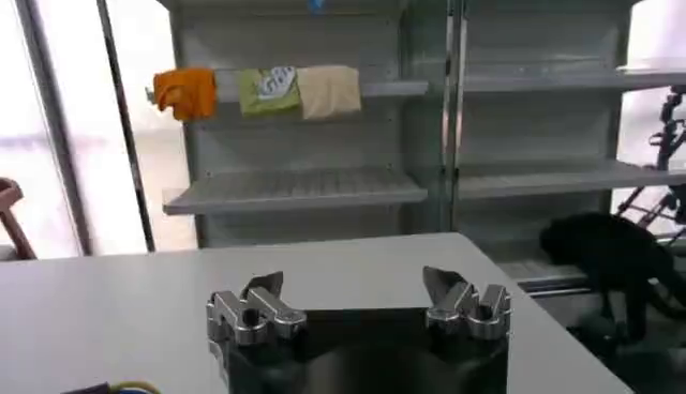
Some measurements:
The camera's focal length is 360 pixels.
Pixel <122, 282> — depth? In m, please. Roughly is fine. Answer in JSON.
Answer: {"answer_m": 0.6}
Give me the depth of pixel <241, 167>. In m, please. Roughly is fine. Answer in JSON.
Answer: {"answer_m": 1.6}
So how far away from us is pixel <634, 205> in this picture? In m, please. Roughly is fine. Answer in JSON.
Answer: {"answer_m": 1.8}
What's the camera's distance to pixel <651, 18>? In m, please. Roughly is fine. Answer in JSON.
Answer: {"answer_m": 1.6}
